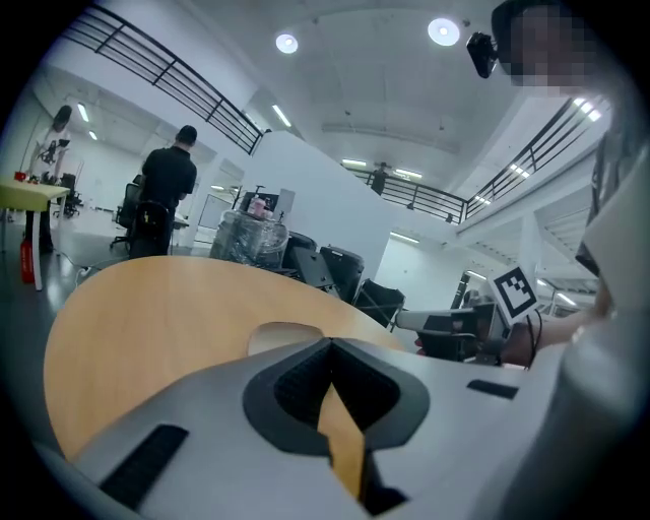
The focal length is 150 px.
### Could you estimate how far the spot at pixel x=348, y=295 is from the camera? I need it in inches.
Roughly 67.4 in.

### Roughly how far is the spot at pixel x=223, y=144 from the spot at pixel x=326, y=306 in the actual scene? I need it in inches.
About 172.0 in apart.

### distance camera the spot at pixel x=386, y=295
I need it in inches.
Somewhere near 61.5 in.

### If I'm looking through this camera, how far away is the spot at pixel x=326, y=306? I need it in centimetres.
The depth is 68.6 cm.

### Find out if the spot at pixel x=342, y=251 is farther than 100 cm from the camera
yes

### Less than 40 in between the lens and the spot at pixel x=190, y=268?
yes

